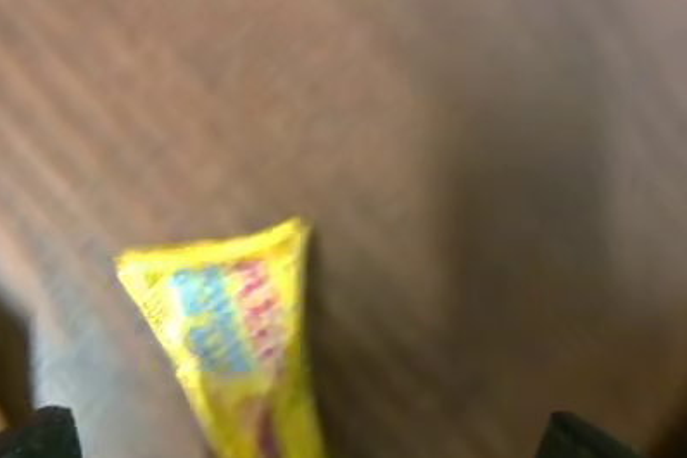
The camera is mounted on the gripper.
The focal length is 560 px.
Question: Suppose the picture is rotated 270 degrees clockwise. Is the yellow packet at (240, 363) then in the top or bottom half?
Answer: bottom

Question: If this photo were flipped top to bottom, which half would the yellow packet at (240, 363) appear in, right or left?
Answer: left

